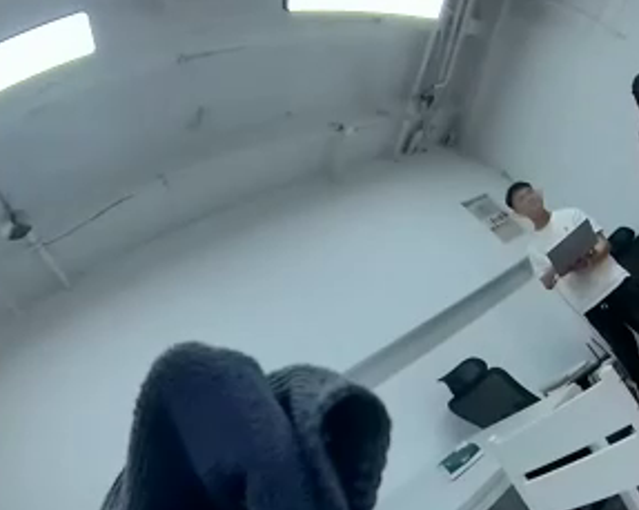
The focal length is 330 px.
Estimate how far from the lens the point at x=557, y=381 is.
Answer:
1.537 metres.
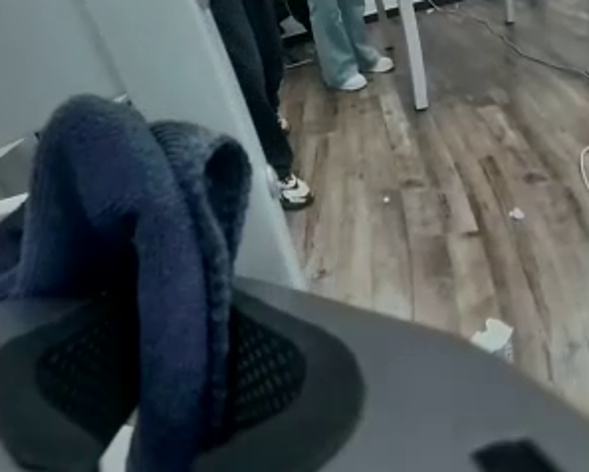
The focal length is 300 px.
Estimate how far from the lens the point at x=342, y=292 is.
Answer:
0.836 metres.
